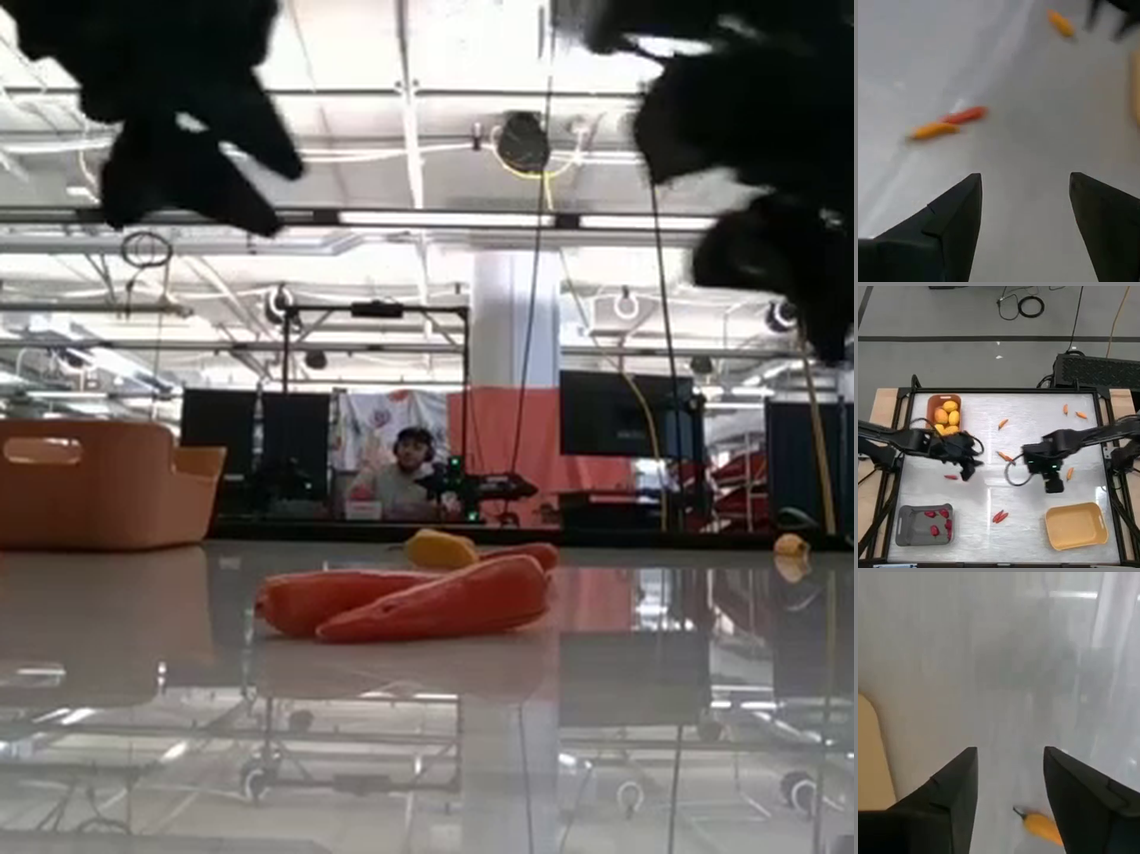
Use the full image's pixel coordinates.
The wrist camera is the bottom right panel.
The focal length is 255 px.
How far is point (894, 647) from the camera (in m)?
0.21
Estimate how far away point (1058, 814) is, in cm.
8.9
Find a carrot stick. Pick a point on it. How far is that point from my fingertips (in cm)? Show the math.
Where the fingertips would meet: at (1011, 758), depth ≈ 10.9 cm
Carrot stick: at (1040, 825), depth ≈ 23.0 cm
Ahead = object depth − fingertip depth = 23.0 − 10.9 = 12.1 cm
Right of the fingertips ≈ 3.9 cm
Down from the fingertips ≈ 8.2 cm
Straight-line distance = √(ahead² + right² + down²) = √(12.1² + 3.9² + 8.2²) = 15.1 cm
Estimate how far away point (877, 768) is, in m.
0.22
